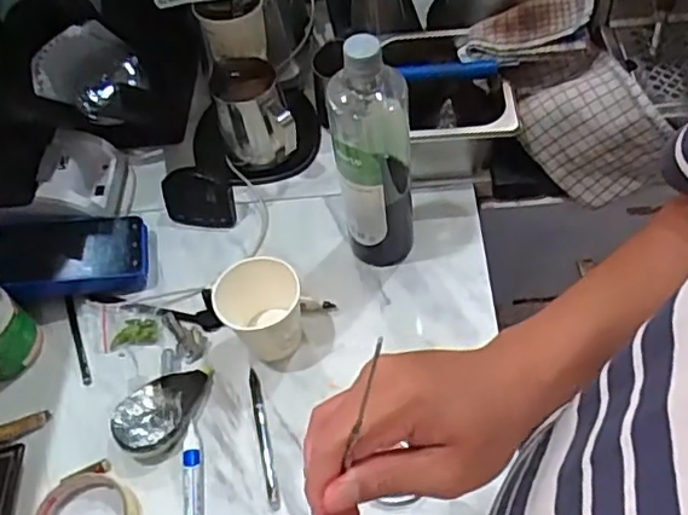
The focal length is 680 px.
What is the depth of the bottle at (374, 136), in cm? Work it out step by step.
Opposite edges: (364, 33), (374, 266)
Actual span ≈ 22.0 cm
Span in the image = √((374 − 364)² + (266 − 33)²) = 233 px
Distance from the camera = focal length × actual span ÷ span in the image = 680 × 22.0 ÷ 233 = 64.2 cm
